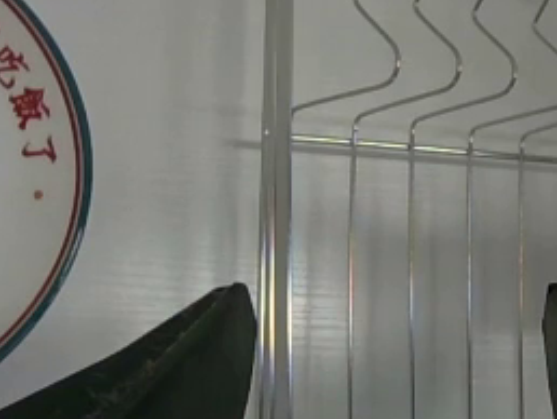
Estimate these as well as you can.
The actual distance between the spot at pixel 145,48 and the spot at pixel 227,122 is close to 47 millimetres.
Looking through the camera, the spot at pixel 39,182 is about 364 millimetres away.
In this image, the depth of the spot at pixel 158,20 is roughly 391 millimetres.
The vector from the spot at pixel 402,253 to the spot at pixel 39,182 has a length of 165 millimetres.
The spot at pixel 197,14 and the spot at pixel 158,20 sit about 18 millimetres from each other.
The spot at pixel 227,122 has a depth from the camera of 394 millimetres.
